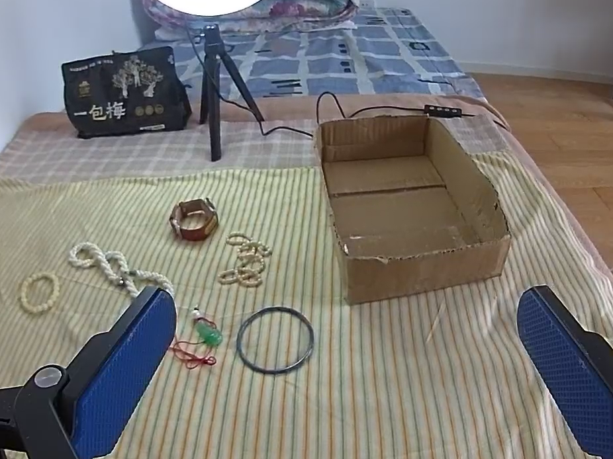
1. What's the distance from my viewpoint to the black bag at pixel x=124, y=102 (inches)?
Around 24.7 in.
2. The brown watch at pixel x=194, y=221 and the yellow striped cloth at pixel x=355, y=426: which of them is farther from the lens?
The brown watch, it's more distant.
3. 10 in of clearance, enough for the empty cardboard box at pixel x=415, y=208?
Yes.
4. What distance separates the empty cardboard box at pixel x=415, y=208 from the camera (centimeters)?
It's 47.9 cm away.
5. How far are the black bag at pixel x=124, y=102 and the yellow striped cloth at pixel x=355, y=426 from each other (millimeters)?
Around 618 mm.
